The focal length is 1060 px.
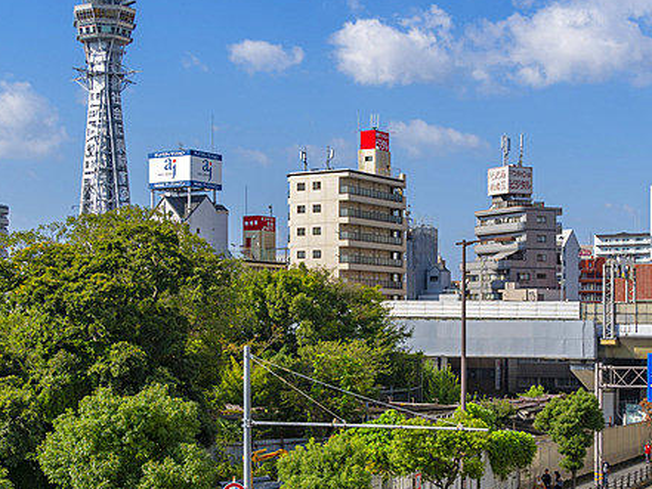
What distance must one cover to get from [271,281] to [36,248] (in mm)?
31864

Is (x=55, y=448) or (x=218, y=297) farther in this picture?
(x=218, y=297)

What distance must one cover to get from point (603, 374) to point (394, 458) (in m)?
42.4

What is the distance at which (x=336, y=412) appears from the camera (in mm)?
59319

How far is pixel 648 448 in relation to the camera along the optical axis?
63.1 meters

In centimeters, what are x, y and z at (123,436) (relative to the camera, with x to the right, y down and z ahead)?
(-409, 390, 2141)

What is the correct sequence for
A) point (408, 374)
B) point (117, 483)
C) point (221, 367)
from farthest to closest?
point (408, 374) > point (221, 367) > point (117, 483)

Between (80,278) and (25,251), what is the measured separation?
331cm

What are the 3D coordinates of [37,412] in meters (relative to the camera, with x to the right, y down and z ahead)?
(-10.46, 6.15, 38.70)

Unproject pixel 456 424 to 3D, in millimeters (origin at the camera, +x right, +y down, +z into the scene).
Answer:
(4281, 5933, 34229)

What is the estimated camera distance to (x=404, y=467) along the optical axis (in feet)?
110

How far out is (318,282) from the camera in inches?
2966

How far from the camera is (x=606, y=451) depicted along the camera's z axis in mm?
63991

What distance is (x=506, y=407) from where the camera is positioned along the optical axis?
67.7 metres

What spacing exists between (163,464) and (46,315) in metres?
20.1

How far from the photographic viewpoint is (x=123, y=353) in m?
38.9

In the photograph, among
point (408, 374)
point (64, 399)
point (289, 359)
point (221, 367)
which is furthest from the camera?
point (408, 374)

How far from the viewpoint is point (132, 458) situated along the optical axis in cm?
2144

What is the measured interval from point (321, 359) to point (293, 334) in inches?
353

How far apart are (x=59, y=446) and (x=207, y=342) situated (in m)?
24.3

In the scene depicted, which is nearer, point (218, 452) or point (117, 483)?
point (117, 483)

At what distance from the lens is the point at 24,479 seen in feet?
134

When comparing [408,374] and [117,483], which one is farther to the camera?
[408,374]
